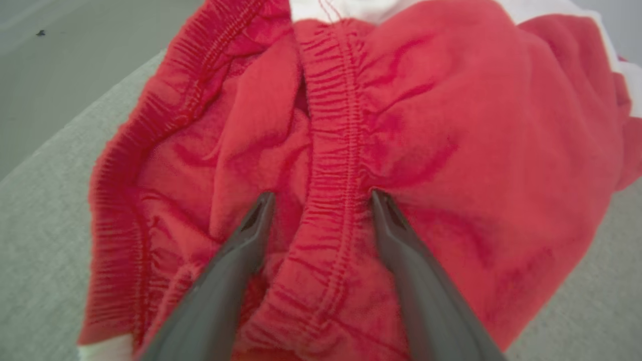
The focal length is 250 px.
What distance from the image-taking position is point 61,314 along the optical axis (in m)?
0.084

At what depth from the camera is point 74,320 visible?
0.085 meters

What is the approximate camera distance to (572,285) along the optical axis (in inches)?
4.16

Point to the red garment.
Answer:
(451, 125)

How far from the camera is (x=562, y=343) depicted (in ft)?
0.327

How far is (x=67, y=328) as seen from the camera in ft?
0.274

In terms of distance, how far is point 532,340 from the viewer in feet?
0.321

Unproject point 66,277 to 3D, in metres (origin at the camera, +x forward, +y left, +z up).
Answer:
(0.088, 0.100, -0.033)

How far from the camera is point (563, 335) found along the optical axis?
0.100 meters

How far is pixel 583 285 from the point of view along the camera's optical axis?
0.349 feet

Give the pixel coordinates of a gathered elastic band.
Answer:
(336, 150)
